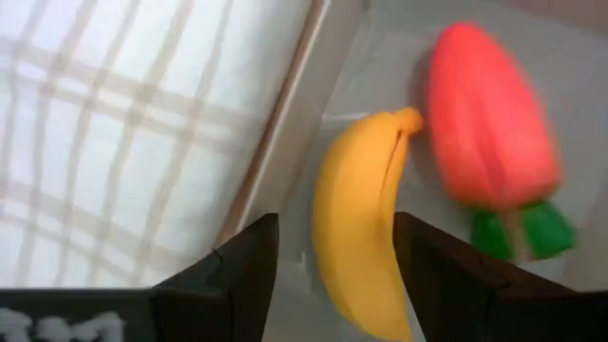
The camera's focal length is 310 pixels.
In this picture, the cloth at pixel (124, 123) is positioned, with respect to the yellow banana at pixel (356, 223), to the left.
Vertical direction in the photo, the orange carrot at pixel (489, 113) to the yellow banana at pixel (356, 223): down.
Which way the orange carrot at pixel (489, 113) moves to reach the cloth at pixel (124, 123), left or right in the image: left.
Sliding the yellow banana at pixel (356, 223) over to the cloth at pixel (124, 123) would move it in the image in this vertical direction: up.
